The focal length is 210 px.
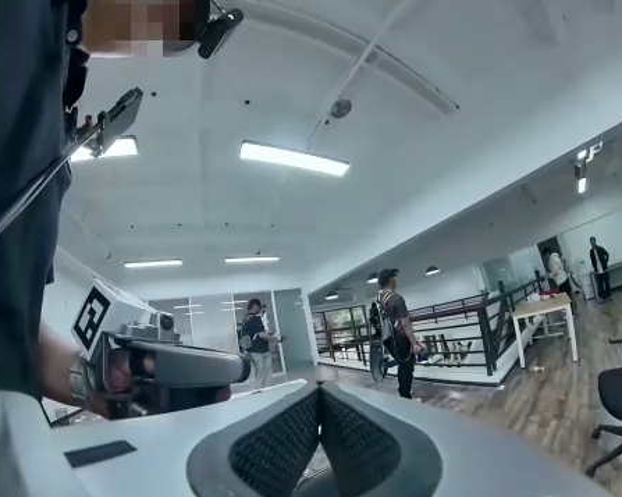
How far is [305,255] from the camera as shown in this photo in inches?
239.20

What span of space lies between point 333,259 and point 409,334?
123.89 inches

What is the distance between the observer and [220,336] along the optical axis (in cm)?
459.6

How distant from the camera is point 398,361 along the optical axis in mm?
1951

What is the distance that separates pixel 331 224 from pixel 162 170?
360.0 centimetres

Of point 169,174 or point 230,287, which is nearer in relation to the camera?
point 169,174

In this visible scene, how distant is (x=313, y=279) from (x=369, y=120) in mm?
4260

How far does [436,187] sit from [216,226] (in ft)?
14.207

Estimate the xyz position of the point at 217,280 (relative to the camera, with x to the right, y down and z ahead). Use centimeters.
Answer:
(-239.4, 77.6, 508.2)

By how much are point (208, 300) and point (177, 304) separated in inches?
30.41

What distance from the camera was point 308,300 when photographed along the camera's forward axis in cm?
550.1

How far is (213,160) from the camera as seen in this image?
2962 mm

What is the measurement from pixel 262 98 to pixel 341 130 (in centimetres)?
116.4

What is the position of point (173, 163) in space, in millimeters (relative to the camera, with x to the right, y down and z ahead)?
(-2033, -1311, 2776)

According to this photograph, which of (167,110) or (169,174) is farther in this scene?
(169,174)

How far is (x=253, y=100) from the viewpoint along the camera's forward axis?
7.403 feet

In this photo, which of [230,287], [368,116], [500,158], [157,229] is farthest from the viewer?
[230,287]

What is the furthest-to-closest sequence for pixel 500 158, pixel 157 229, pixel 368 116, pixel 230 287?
1. pixel 230 287
2. pixel 157 229
3. pixel 368 116
4. pixel 500 158

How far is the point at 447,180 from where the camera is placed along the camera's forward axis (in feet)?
8.184

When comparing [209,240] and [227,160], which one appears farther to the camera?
[209,240]

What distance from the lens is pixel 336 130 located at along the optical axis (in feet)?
9.295

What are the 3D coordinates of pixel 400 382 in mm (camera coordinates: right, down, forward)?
(1024, 1506, 1974)

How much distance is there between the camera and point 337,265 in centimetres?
483.2
